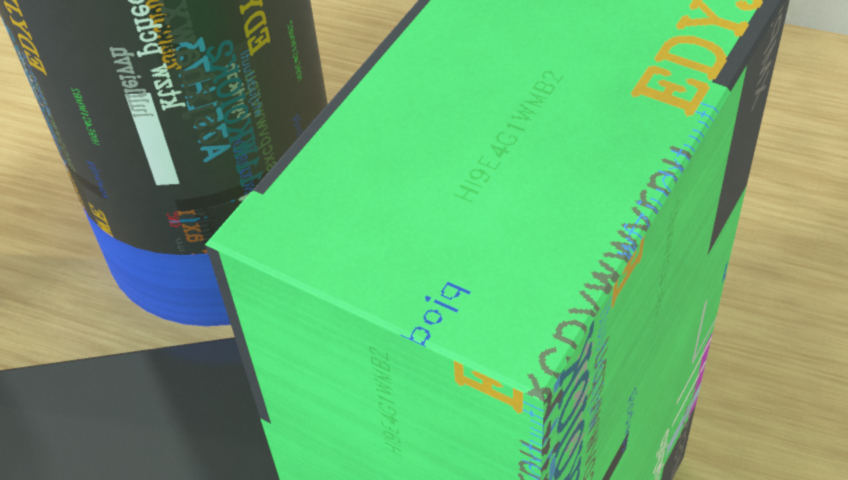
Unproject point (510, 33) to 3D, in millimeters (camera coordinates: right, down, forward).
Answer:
(16, -38, 225)

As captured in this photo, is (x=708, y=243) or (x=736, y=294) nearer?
(x=708, y=243)

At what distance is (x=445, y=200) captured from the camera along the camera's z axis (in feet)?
0.657

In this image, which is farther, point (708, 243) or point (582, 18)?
point (708, 243)

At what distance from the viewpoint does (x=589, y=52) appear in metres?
0.221

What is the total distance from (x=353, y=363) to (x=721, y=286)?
0.131 meters

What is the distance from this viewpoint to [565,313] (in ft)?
0.606

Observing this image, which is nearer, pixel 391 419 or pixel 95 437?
pixel 391 419

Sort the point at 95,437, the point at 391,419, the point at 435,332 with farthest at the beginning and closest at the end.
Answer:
the point at 95,437, the point at 391,419, the point at 435,332

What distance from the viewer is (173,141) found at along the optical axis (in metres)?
0.343

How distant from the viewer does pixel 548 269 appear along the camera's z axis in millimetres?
190

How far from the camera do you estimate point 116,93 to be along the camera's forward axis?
0.328m

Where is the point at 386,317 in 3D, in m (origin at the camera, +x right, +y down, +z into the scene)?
(-0.006, 0.012, 0.186)

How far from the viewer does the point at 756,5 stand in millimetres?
226

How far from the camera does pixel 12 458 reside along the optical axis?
14.84 inches

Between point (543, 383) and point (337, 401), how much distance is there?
0.168 feet

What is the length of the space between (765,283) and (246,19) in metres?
0.201

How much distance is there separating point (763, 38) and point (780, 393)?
19.2 cm

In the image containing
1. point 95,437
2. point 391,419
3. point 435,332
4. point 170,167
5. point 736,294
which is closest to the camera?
point 435,332

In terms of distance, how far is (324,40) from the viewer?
0.502 metres

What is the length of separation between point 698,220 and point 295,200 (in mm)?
81

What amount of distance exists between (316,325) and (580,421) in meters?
0.048

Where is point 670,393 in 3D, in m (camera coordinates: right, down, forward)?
(0.060, 0.037, 0.292)
